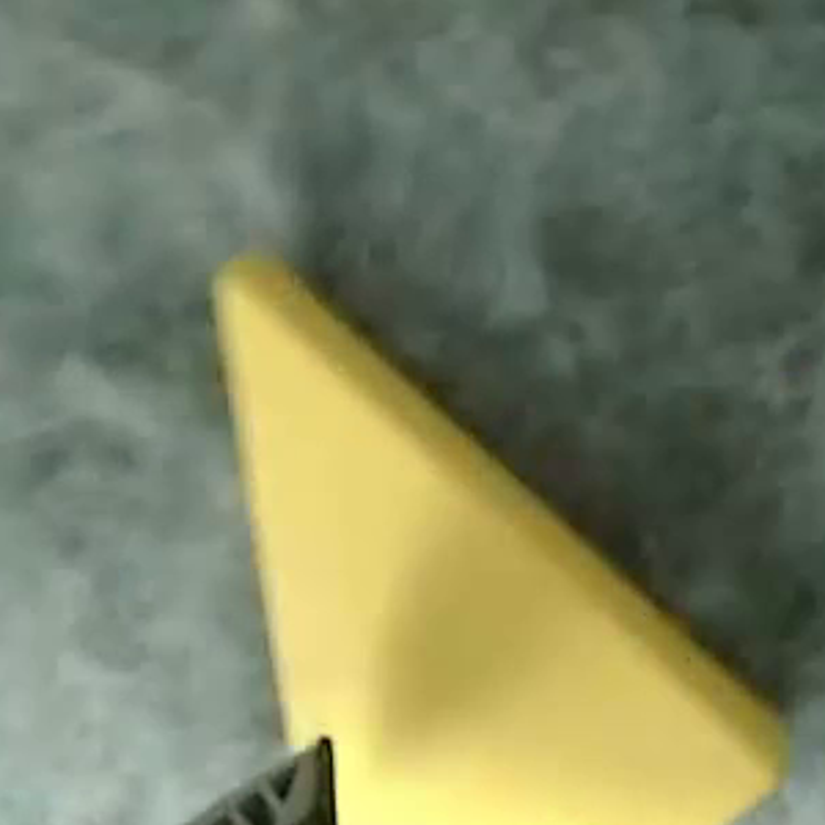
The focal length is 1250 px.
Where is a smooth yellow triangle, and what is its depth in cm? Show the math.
Location: (540, 743)
Endpoints: (278, 684), (666, 619)
Size in pixels = √((666 - 278)² + (684 - 619)²) = 393 px
Physical size ≈ 3.9 cm
Distance from the camera = focal length · physical size / size in pixels = 1250 · 3.9 / 393 = 12.4 cm
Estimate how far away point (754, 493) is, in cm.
11.1
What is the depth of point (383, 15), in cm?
10.3
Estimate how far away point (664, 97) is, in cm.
10.1
